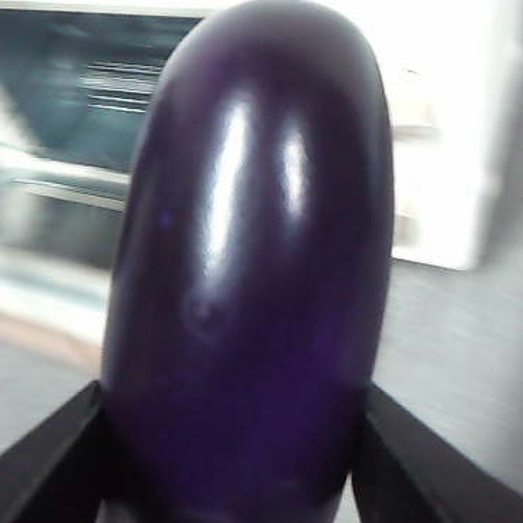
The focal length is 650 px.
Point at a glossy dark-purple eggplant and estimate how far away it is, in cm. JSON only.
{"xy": [250, 288], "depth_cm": 8.7}
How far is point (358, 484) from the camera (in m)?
0.103
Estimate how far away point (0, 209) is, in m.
0.554
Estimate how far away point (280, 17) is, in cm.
9.4
